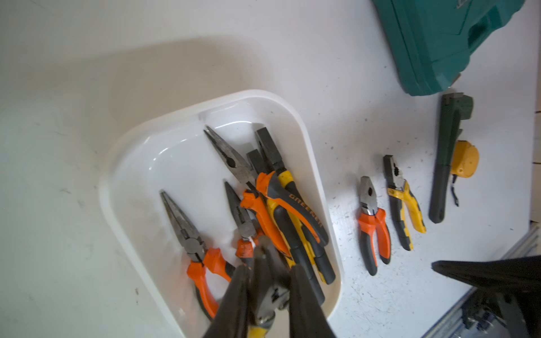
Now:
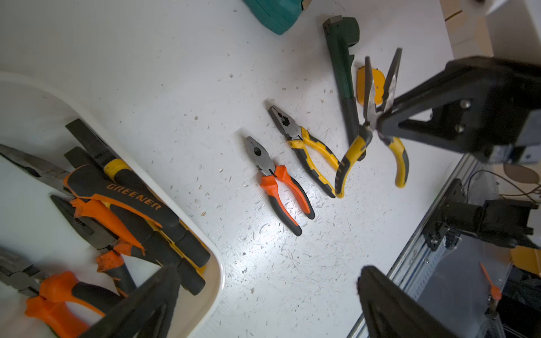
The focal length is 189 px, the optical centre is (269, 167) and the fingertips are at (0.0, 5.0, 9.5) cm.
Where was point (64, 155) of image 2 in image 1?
[246, 153]
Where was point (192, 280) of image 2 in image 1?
[318, 293]
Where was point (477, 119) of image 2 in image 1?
out of view
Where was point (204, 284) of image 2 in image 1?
[324, 299]
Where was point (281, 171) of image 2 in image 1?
[382, 215]
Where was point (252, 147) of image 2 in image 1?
[367, 186]
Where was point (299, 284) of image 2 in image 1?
[356, 319]
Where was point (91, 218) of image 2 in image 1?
[254, 212]
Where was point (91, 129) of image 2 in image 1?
[274, 140]
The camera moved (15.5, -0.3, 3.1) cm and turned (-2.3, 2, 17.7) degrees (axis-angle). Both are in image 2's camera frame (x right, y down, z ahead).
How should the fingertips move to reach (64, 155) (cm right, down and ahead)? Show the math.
Same point in image 1: (246, 153)
Lens distortion: small
Without the rotation = (246, 153) rotated by (2.3, -2, -17.7) degrees = (235, 154)
Disparity in x = 235 - 64 = 171 px
Pixels from centre = 235 - 269 = -34 px
Depth = (focal length * move right - pixels from centre * move ahead) / disparity = (189 * 15.5 - (-34) * 3.1) / 171 = (2929.5 - (-105.4)) / 171 = 3034.9 / 171 = 17.7 cm
Right of the camera = (x - centre x) * depth / focal length = (64 - 269) * 17.7 / 189 = -19.2 cm
Down from the camera = (y - centre y) * depth / focal length = (155 - 167) * 17.7 / 189 = -1.1 cm
From the fingertips = (right, down, depth) - fingertips = (-19.2, -1.1, 17.7) - (0.0, 5.0, 9.5) = (-19.2, -6.1, 8.2) cm
Is that point where the fingertips would close? no
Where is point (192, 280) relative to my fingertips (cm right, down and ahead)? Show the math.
Same point in image 1: (318, 293)
Lens distortion: small
Without the rotation = (318, 293) rotated by (2.3, -2, -17.7) degrees = (344, 262)
Disparity in x = 344 - 192 = 152 px
Pixels from centre = 344 - 269 = 75 px
Depth = (focal length * move right - pixels from centre * move ahead) / disparity = (189 * 15.5 - 75 * 3.1) / 152 = (2929.5 - 232.5) / 152 = 2697 / 152 = 17.7 cm
Right of the camera: about -7.3 cm
Down from the camera: about 9.8 cm
From the fingertips = (right, down, depth) - fingertips = (-7.3, 9.8, 17.7) - (0.0, 5.0, 9.5) = (-7.3, 4.8, 8.2) cm
Is that point where the fingertips would close? no
